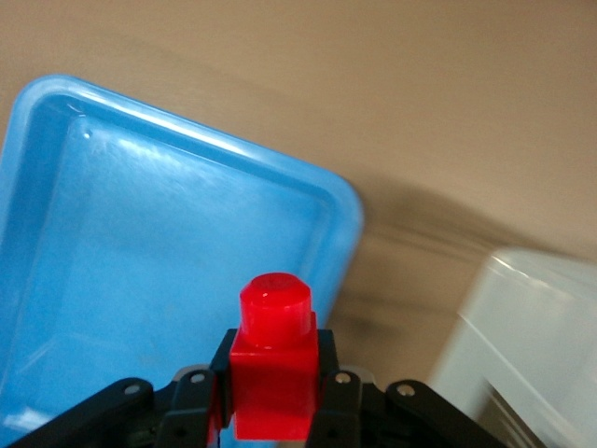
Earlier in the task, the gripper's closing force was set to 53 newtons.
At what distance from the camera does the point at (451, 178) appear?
0.289 metres.
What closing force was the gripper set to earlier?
The closing force was set to 53 newtons.
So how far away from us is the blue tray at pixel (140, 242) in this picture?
0.291 metres.
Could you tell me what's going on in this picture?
A black gripper holds a red block with a rounded knob on top, near an empty blue tray and a pale translucent plastic object on a tan surface.
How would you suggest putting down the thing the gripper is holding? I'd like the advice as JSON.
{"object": "red block", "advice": "Keep a steady grip on its flat sides, lower it gently until it rests on a surface, then open the fingers slowly."}
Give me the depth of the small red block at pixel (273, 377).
0.129 metres.
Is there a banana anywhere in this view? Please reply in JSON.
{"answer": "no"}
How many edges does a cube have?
A cube has 12 edges.
